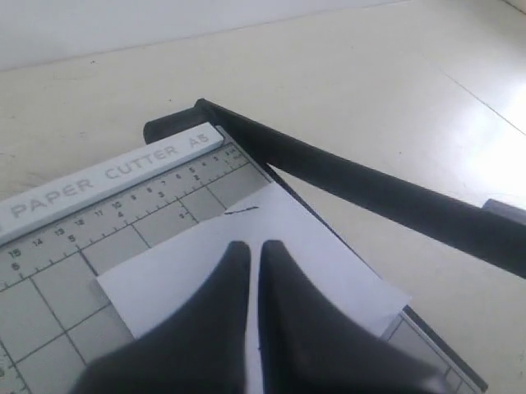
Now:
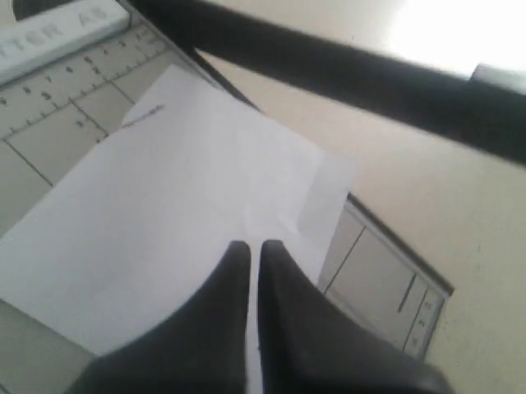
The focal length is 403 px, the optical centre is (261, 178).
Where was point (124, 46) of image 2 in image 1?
[217, 160]
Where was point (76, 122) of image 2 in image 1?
[179, 214]
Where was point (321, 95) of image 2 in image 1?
[364, 207]
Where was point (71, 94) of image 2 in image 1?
[178, 194]
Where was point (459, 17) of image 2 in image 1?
[508, 138]
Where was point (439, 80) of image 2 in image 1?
[456, 206]
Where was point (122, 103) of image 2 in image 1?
[212, 201]
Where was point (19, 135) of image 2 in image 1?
[141, 221]
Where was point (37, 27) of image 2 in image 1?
[161, 146]
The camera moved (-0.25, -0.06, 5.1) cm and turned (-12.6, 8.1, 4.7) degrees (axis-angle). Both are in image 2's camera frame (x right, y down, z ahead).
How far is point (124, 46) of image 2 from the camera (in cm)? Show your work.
Match in image 1: (217, 160)
Lens distortion: small
With the camera's turn undone = (217, 160) rotated by (12.6, -8.1, -4.7) degrees = (150, 73)
Parallax in y = 73 − 46 = 27 px
Pixels from centre = 73 − 178 = -105 px
Depth = (focal length × move down − pixels from centre × move ahead) / parallax = (403 × (-0.06) − (-105) × 5.1) / 27 = (-24.18 − (-535.5)) / 27 = 511.32 / 27 = 18.9 cm
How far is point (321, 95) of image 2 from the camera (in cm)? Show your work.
Match in image 1: (364, 207)
Lens distortion: small
With the camera's turn undone = (364, 207) rotated by (12.6, -8.1, -4.7) degrees = (304, 112)
Parallax in x = 304 − 321 = -17 px
Pixels from centre = 304 − 261 = 43 px
Depth = (focal length × move right − pixels from centre × move ahead) / parallax = (403 × (-0.25) − 43 × 5.1) / (-17) = (-100.75 − 219.3) / (-17) = -320.05 / (-17) = 18.8 cm
